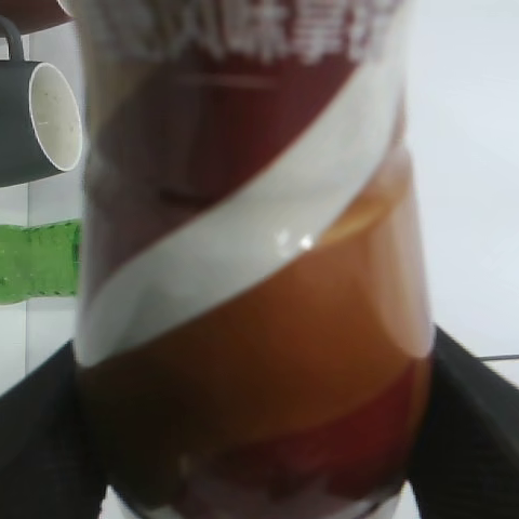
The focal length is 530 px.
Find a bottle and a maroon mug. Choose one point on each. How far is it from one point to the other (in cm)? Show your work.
Bottle: pixel (2, 264), depth ~ 38.4 cm
Maroon mug: pixel (31, 15), depth ~ 40.4 cm
Gap across the image ~ 18.7 cm
Depth gap = 40.4 - 38.4 = 2.0 cm
Straight-line distance = sqrt(gap across the image**2 + depth gap**2) = sqrt(18.7**2 + 2.0**2) = 18.8 cm
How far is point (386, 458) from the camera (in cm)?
8.1
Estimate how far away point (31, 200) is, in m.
0.50
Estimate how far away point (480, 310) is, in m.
0.49
